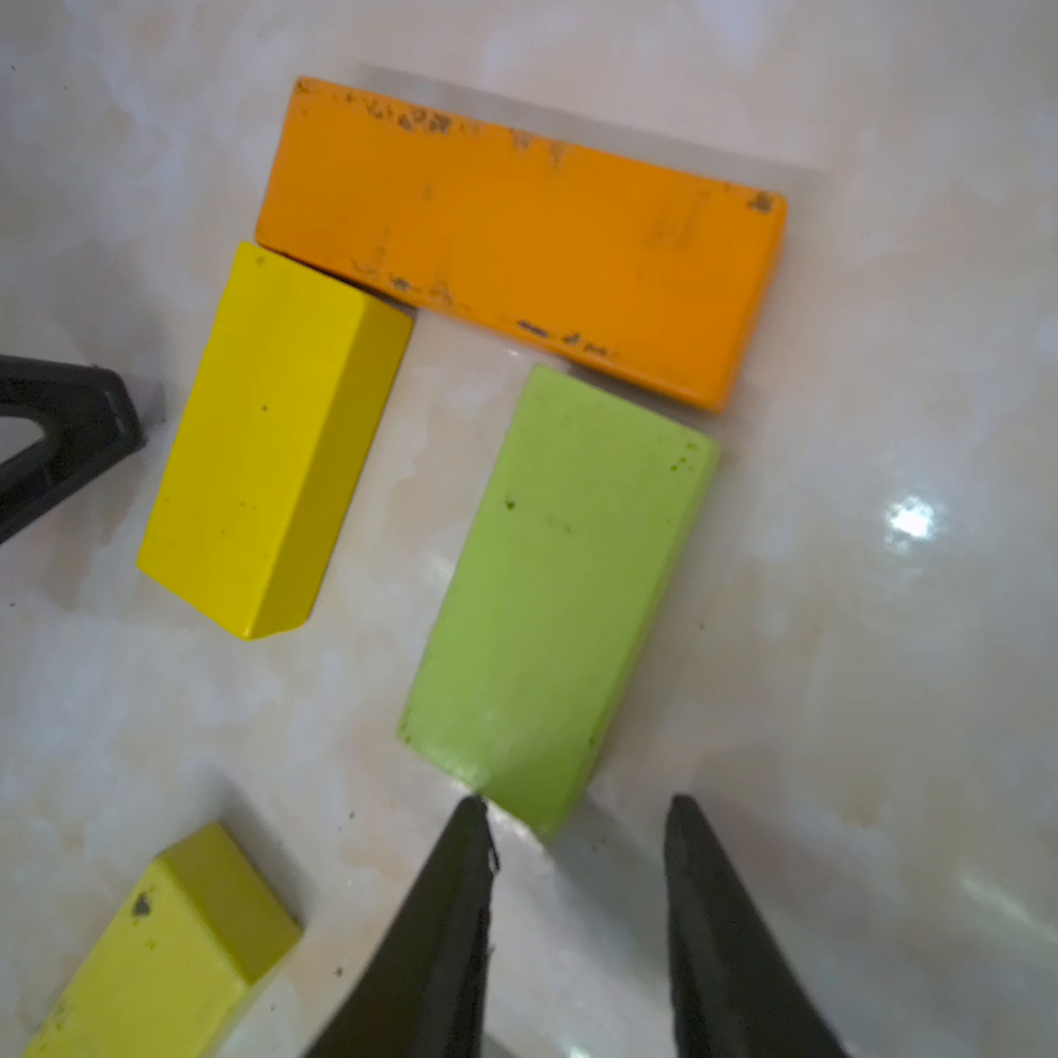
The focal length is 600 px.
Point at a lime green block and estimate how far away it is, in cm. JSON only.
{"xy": [597, 487], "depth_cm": 8.7}
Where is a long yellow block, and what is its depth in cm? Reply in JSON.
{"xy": [292, 386], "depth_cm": 10.3}
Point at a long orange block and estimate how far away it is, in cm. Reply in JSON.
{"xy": [603, 255], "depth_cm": 8.9}
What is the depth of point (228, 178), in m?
0.13
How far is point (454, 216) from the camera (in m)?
0.10
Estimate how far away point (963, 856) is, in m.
0.09
